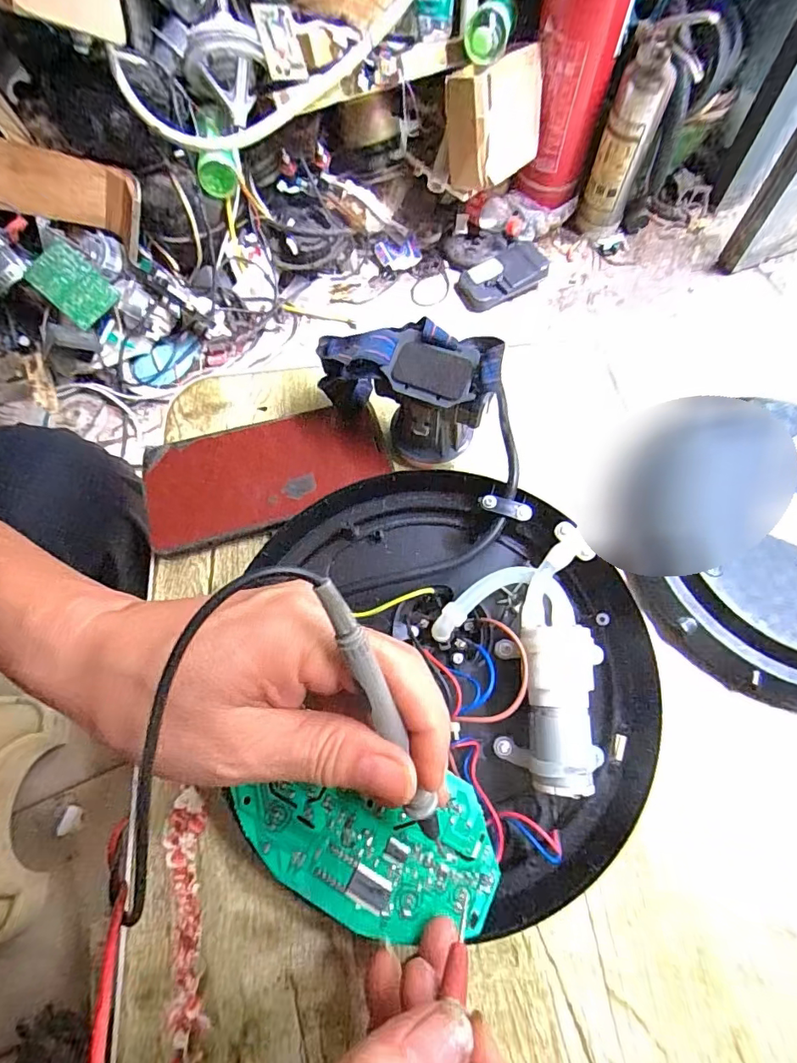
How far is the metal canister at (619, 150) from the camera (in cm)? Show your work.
Edges: (668, 38), (588, 237)
True span ≈ 41.1 cm
Apparent span = sqrt((668 - 588)^2 + (237 - 38)^2) = 214 px
Focal length ≈ 510 px
Depth = focal length * true span / apparent span = 510 * 41.1 / 214 = 97.9 cm
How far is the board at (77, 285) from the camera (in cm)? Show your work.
Edges: (39, 255), (105, 315)
True span ≈ 15.7 cm
Apparent span = sqrt((105 - 39)^2 + (315 - 255)^2) = 89 px
Depth = focal length * true span / apparent span = 510 * 15.7 / 89 = 90.0 cm
